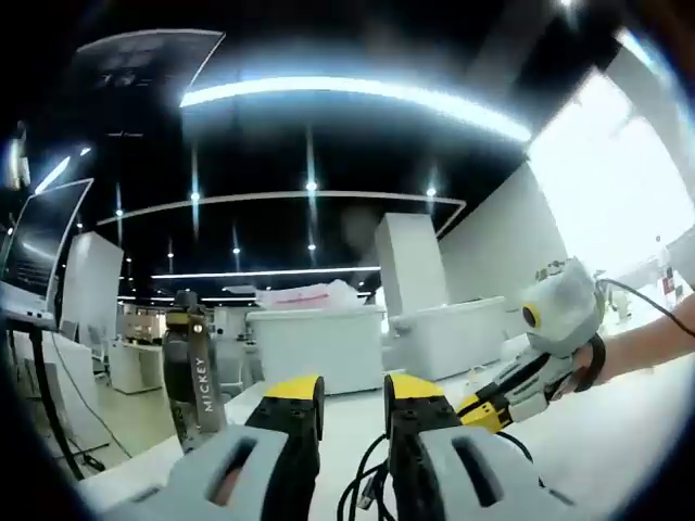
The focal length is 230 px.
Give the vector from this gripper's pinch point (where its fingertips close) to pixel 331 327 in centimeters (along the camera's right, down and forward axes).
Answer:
(-6.6, 13.5, 53.3)

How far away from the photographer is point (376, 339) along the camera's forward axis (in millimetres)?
678

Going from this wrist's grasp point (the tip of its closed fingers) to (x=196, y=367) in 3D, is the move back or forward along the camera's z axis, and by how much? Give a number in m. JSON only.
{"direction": "forward", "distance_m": 0.045}

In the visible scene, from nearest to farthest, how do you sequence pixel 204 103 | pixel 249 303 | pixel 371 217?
1. pixel 204 103
2. pixel 371 217
3. pixel 249 303

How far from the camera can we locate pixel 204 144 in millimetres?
1956

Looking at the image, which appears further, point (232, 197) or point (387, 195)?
point (387, 195)

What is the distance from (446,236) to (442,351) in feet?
13.517

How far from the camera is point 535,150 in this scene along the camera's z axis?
6.218 feet

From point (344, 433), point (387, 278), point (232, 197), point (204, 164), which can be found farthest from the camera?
point (387, 278)

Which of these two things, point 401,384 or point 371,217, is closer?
point 401,384

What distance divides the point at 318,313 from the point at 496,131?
287.4 centimetres

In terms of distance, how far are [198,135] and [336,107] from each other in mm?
1567

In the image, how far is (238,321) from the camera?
558.5cm

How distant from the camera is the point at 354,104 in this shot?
1883 mm

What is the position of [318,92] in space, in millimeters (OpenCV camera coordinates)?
(-346, -1632, 1712)

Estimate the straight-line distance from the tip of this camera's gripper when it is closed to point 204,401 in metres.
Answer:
0.162

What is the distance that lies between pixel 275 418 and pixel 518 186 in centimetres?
336.0

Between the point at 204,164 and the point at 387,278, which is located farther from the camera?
the point at 387,278

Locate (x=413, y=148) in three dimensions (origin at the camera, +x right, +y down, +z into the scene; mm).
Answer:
(699, -1397, 2441)

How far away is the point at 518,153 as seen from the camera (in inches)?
88.16

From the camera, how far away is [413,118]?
2.047m

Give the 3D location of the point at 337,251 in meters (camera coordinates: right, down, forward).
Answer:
(-0.375, -0.274, 4.791)

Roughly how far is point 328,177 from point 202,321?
9.510 feet

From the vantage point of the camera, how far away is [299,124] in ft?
6.671

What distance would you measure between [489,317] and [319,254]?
4296 mm

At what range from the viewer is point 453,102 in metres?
1.476

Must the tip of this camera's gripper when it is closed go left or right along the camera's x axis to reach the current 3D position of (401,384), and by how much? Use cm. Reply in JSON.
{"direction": "right", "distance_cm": 2.3}
